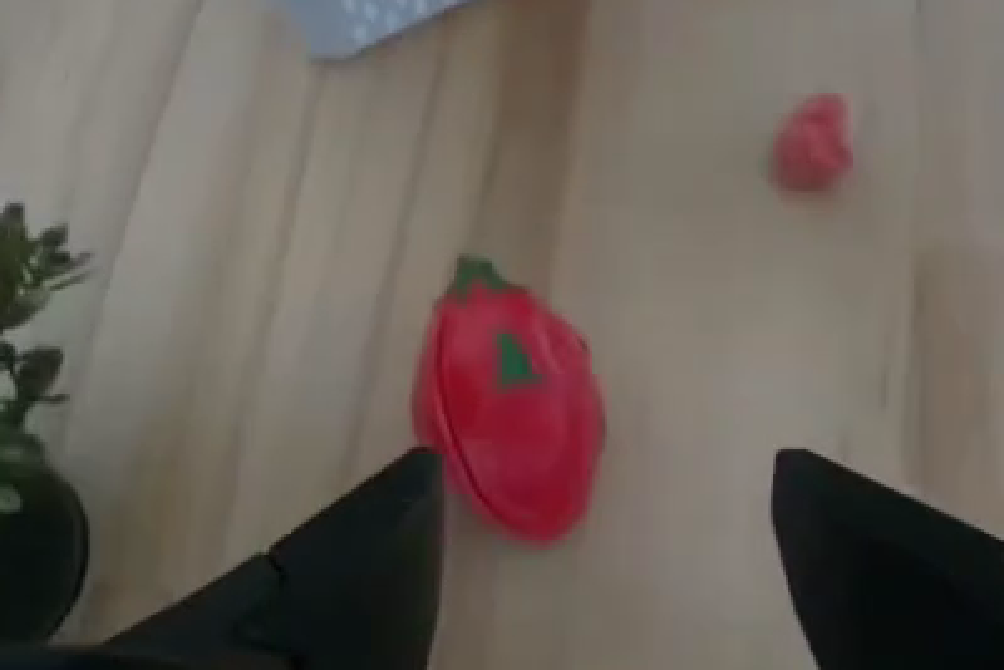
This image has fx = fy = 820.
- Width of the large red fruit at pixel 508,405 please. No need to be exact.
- 5 centimeters
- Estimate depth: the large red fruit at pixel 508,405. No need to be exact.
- 20 centimeters
